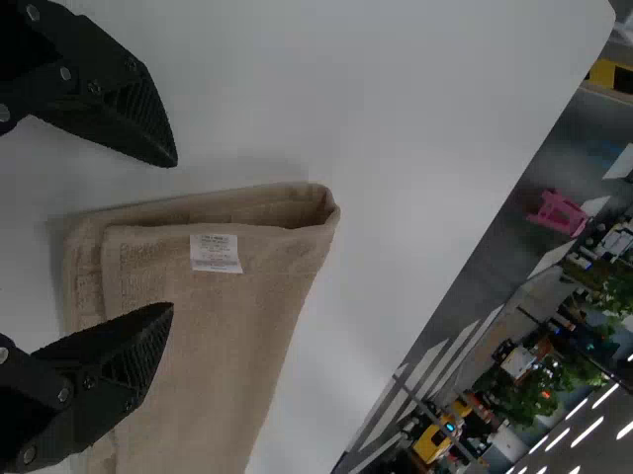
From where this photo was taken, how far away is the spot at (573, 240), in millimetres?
The camera is 7070 mm from the spot at (573, 240).
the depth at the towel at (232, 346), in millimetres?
Close to 334 mm.
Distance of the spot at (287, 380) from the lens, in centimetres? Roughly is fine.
46 cm.
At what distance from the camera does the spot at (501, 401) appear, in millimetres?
I'd say 9628 mm.
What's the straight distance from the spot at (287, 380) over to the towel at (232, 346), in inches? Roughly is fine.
That's roughly 6 in.
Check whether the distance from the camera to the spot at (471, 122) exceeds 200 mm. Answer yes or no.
Yes
